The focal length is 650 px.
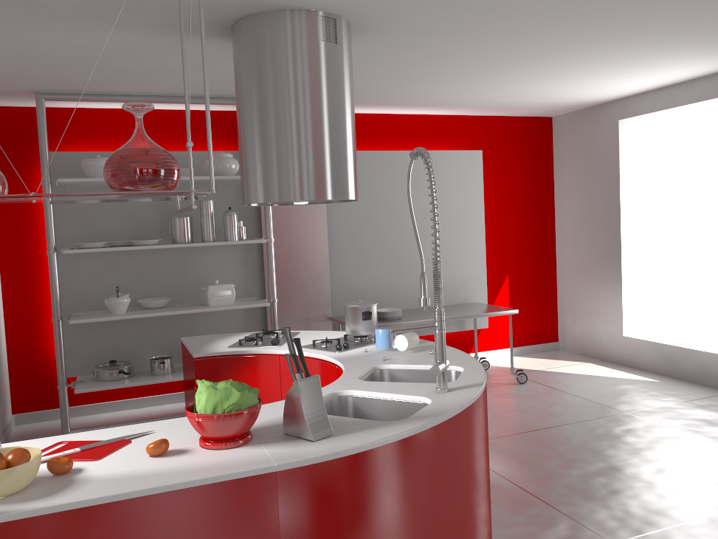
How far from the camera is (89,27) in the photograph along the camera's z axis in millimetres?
3406

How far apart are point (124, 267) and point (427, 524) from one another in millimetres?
4033

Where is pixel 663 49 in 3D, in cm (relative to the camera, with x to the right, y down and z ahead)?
(205, -149, 439)

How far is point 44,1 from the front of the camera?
2995 mm

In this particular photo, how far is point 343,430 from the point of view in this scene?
2.05m

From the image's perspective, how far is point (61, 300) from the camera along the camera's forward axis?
5.24 m

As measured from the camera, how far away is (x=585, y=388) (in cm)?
568

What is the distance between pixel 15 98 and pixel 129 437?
13.1ft

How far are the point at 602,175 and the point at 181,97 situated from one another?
4.10 metres

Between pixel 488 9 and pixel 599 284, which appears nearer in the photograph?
pixel 488 9

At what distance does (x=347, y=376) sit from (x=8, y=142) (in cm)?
406

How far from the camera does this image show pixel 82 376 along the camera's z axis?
5223 millimetres

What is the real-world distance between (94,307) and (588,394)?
415 cm

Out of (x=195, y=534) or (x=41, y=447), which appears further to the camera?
(x=41, y=447)

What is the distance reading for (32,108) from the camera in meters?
5.37

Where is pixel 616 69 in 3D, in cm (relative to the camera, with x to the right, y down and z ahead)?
(196, -152, 497)

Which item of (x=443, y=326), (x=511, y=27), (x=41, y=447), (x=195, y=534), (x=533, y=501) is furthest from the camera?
(x=511, y=27)

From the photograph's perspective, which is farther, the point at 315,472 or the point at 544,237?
the point at 544,237

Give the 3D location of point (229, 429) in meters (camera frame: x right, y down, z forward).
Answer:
(-0.37, 0.46, 1.90)

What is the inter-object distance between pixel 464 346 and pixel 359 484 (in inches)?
203

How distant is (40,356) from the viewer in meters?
5.48

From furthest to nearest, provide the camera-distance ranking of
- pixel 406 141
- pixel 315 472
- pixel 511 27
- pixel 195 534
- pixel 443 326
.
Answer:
pixel 406 141
pixel 511 27
pixel 443 326
pixel 315 472
pixel 195 534

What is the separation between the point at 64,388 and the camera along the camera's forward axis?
4956mm
